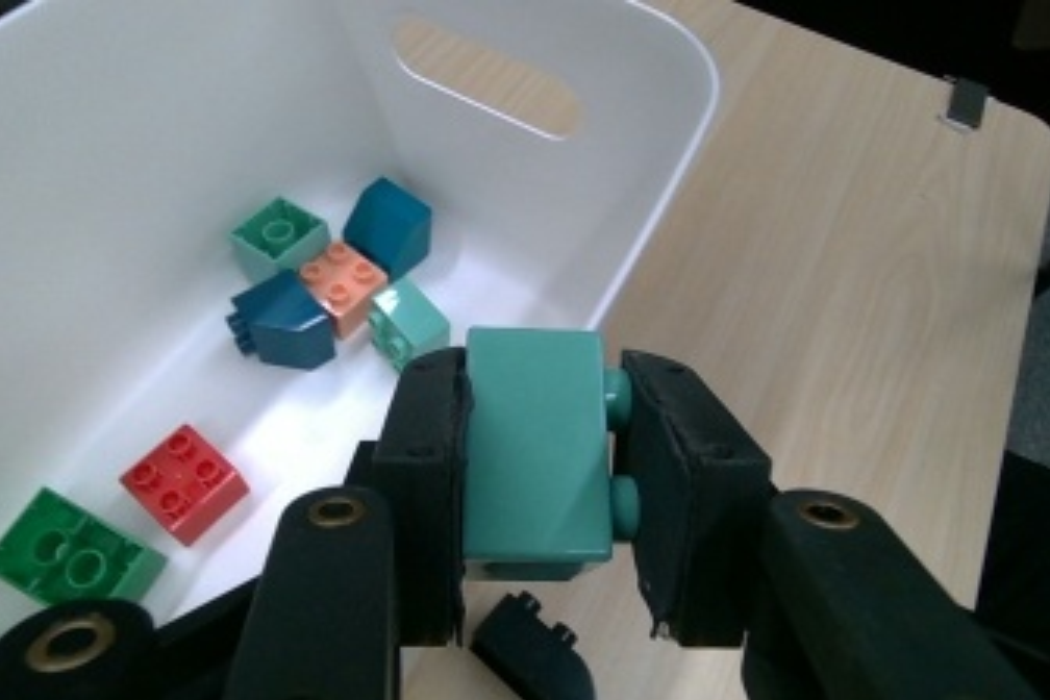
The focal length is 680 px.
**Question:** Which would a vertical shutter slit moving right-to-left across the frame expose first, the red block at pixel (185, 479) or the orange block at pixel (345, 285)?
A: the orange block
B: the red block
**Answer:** A: the orange block

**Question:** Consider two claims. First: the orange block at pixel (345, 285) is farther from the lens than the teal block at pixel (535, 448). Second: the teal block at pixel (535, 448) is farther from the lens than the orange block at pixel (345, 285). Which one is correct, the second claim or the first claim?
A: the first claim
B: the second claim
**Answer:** A: the first claim

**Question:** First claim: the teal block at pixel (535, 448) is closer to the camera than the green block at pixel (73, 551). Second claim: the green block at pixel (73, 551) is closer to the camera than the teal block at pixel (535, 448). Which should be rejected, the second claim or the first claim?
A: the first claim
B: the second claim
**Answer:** B: the second claim

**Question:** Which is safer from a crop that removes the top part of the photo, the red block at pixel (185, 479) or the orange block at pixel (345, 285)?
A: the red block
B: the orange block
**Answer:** A: the red block

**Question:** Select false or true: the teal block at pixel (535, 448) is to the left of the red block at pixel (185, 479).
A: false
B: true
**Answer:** A: false

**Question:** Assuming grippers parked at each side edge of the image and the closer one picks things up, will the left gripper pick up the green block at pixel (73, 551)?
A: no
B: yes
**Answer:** B: yes

